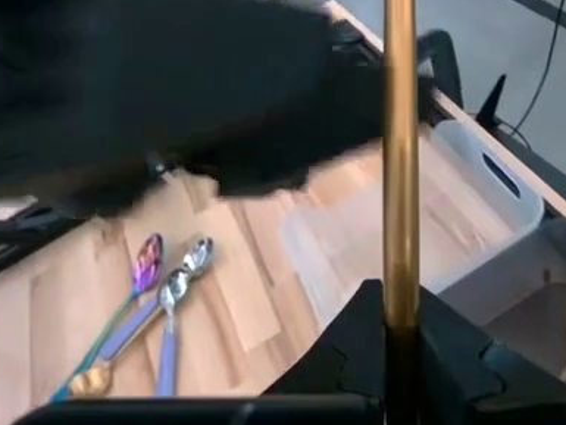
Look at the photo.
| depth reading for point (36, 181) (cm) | 9.9 |
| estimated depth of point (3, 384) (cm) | 57.4 |
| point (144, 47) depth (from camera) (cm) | 9.1 |
